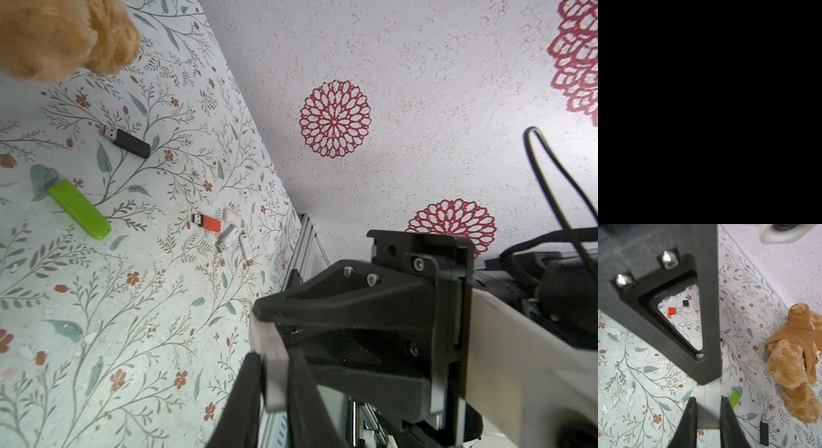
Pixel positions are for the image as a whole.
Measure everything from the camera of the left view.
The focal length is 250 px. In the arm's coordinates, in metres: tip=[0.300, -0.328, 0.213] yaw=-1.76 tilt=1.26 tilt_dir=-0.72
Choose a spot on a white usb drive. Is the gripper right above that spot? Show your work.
White usb drive: at (274, 349)
Going straight down, the gripper lands at: (54, 365)
Offset right in the image: about -0.007 m, ignoring height (the point only appears right of the landing spot because of the viewpoint)
Offset up in the image: about 0.004 m
Image right, in the arm's axes = (cos(yaw), sin(yaw)) = (cos(-1.76), sin(-1.76)) = (-0.188, -0.982)
Image up, in the arm's axes = (-sin(yaw), cos(yaw)) = (0.982, -0.188)
Move = offset right * image right + offset up * image up = -0.007 * (-0.188, -0.982) + 0.004 * (0.982, -0.188) = (0.005, 0.006) m
New position = tip + move = (0.300, -0.328) + (0.005, 0.006) = (0.305, -0.322) m
Length of the move = sqrt(0.005^2 + 0.006^2) = 0.008 m
Lined up (within 0.02 m)? 0.008 < 0.02, so yes
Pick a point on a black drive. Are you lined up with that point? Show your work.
Black drive: at (125, 140)
Going straight down, the gripper lands at: (54, 365)
Offset right in the image: about -0.010 m, ignoring height (the point only appears right of the landing spot because of the viewpoint)
Offset up in the image: about 0.203 m
Image right, in the arm's axes = (cos(yaw), sin(yaw)) = (cos(-1.76), sin(-1.76)) = (-0.188, -0.982)
Image up, in the arm's axes = (-sin(yaw), cos(yaw)) = (0.982, -0.188)
Move = offset right * image right + offset up * image up = -0.010 * (-0.188, -0.982) + 0.203 * (0.982, -0.188) = (0.201, -0.028) m
New position = tip + move = (0.300, -0.328) + (0.201, -0.028) = (0.501, -0.356) m
Length of the move = sqrt(0.201^2 + (-0.028)^2) = 0.203 m
Lined up (within 0.02 m)? 0.203 >= 0.02, so no
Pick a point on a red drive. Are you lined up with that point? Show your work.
Red drive: at (206, 223)
Going straight down, the gripper lands at: (54, 365)
Offset right in the image: about 0.125 m
Offset up in the image: about 0.172 m
Image right, in the arm's axes = (cos(yaw), sin(yaw)) = (cos(-1.76), sin(-1.76)) = (-0.188, -0.982)
Image up, in the arm's axes = (-sin(yaw), cos(yaw)) = (0.982, -0.188)
Move = offset right * image right + offset up * image up = 0.125 * (-0.188, -0.982) + 0.172 * (0.982, -0.188) = (0.145, -0.155) m
New position = tip + move = (0.300, -0.328) + (0.145, -0.155) = (0.445, -0.483) m
Length of the move = sqrt(0.145^2 + (-0.155)^2) = 0.212 m
Lined up (within 0.02 m)? 0.212 >= 0.02, so no
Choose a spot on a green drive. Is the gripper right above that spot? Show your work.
Green drive: at (79, 208)
Going straight down, the gripper lands at: (54, 365)
Offset right in the image: about -0.024 m, ignoring height (the point only appears right of the landing spot because of the viewpoint)
Offset up in the image: about 0.116 m
Image right, in the arm's axes = (cos(yaw), sin(yaw)) = (cos(-1.76), sin(-1.76)) = (-0.188, -0.982)
Image up, in the arm's axes = (-sin(yaw), cos(yaw)) = (0.982, -0.188)
Move = offset right * image right + offset up * image up = -0.024 * (-0.188, -0.982) + 0.116 * (0.982, -0.188) = (0.118, 0.002) m
New position = tip + move = (0.300, -0.328) + (0.118, 0.002) = (0.418, -0.326) m
Length of the move = sqrt(0.118^2 + 0.002^2) = 0.118 m
Lined up (within 0.02 m)? 0.118 >= 0.02, so no
